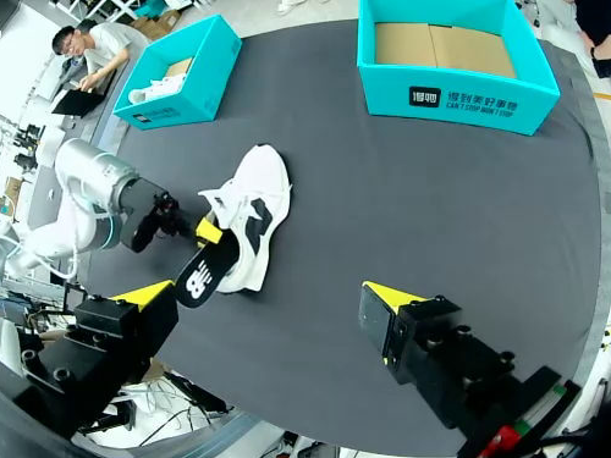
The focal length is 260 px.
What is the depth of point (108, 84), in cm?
124.0
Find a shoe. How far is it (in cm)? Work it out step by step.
Location: (262, 192)
Edge pixels: (240, 163), (262, 282)
Size in pixels = √((262 - 240)² + (282 - 163)²) = 121 px
Actual size ≈ 23.5 cm
Depth = focal length × actual size / size in pixels = 260 × 23.5 / 121 = 50.5 cm
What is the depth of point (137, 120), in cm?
74.3
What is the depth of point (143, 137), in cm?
80.8
